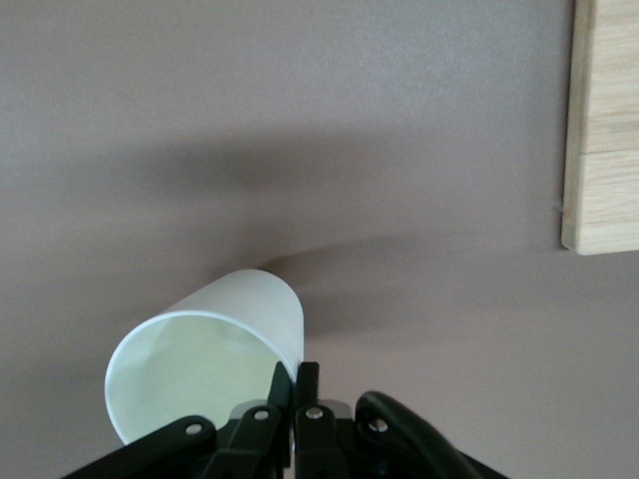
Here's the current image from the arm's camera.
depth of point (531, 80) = 193 mm
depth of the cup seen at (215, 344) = 218 mm
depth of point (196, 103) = 202 mm
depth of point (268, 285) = 202 mm
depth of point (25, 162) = 214 mm
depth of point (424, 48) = 190 mm
